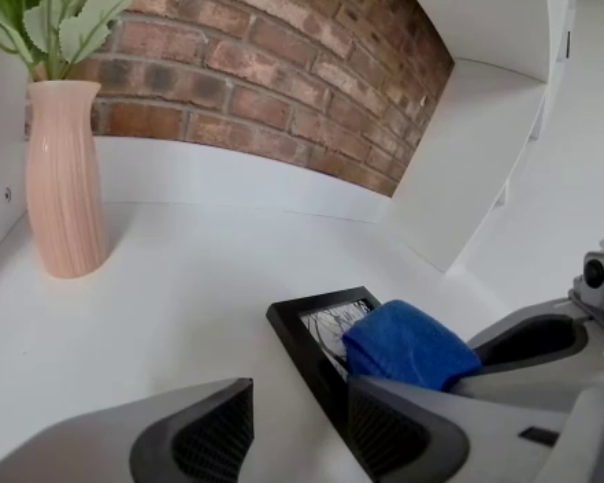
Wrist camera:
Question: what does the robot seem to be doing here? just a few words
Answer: wiping a picture frame with a cloth

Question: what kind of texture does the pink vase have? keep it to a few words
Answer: fine vertical ridges

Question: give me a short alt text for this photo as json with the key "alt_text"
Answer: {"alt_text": "robot grippers near a blue cloth on a black picture frame, with a pink vase on a white shelf in front of a brick wall"}

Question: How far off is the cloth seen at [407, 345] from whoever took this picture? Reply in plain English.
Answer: Estimated at 10.4 centimetres.

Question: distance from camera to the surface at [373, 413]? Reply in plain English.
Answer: Its depth is about 7.2 centimetres.

